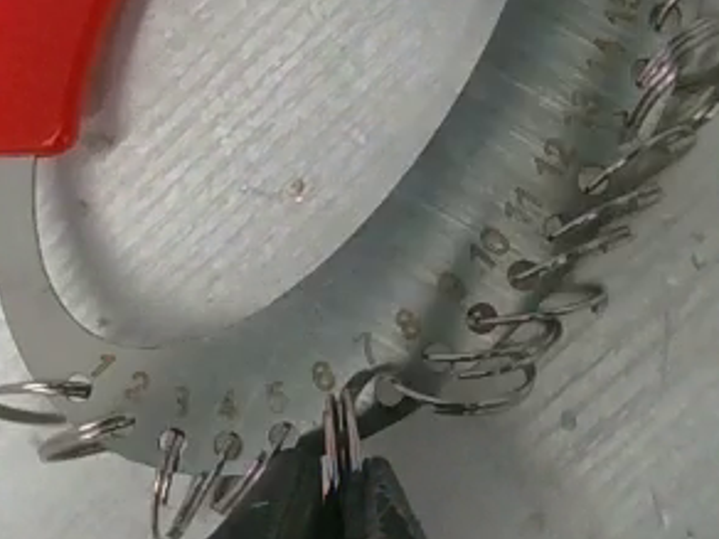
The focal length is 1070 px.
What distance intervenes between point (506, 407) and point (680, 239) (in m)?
0.038

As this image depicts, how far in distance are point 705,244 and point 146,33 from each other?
9.3cm

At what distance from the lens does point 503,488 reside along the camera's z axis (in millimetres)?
172

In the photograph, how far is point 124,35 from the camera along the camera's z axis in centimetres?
16.8

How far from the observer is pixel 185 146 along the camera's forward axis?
0.169 meters

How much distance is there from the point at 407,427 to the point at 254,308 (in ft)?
0.102

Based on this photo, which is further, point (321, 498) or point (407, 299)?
point (407, 299)

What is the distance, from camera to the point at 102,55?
16.8 centimetres

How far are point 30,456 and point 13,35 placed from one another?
2.65 inches

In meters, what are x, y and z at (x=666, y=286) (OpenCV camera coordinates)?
(0.048, 0.003, 0.167)

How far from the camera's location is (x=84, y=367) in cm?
17.2

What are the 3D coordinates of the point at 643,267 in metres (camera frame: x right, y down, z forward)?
(0.045, 0.000, 0.167)

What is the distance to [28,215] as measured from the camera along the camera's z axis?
6.73 inches

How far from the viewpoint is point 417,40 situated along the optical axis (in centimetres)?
16.6

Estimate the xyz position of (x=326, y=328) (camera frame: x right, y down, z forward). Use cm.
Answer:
(-0.5, 1.0, 16.8)

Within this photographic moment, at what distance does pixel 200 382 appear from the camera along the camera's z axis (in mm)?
170

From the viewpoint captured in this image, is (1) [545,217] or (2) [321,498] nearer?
(2) [321,498]

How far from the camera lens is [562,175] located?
161 millimetres

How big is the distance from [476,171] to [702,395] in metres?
0.051

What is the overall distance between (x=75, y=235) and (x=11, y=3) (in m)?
0.036
